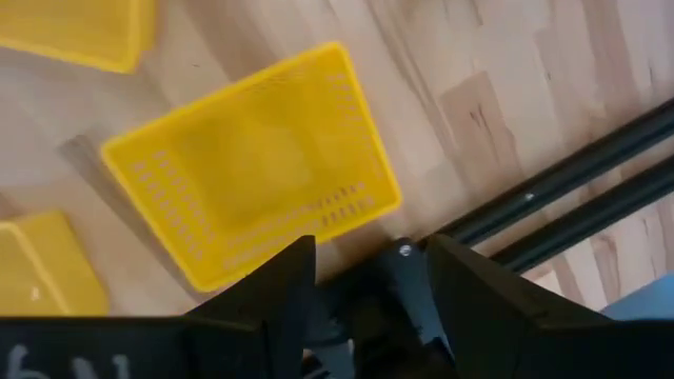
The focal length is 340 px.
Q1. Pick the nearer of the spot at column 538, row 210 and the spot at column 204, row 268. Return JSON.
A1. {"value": "spot at column 204, row 268"}

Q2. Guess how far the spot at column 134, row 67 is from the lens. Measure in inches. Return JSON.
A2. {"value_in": 9.1}

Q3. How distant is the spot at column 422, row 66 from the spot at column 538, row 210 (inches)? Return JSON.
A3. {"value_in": 6.9}

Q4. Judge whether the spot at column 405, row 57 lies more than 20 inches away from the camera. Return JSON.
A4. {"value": false}

